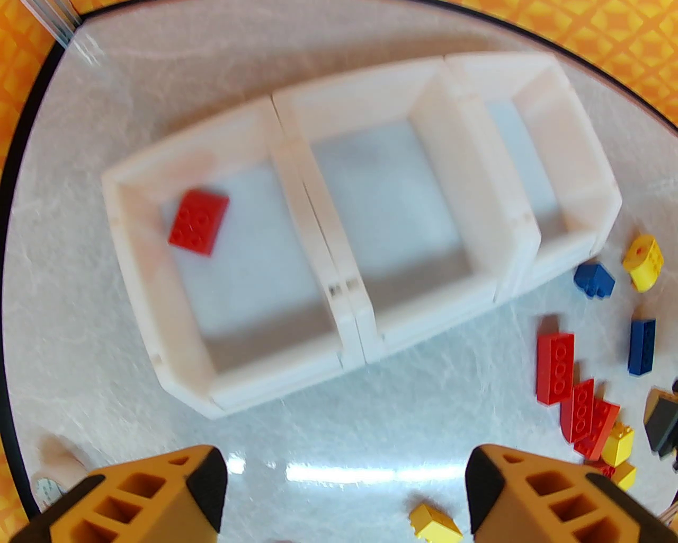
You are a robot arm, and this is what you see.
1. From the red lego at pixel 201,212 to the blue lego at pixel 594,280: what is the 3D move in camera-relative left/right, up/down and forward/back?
Right by 0.336 m, then down by 0.049 m, then forward by 0.018 m
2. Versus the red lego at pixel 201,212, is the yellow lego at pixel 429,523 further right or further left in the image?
Right
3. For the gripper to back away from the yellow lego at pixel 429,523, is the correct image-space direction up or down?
Up
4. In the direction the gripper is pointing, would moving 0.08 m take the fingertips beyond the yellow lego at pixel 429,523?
Yes
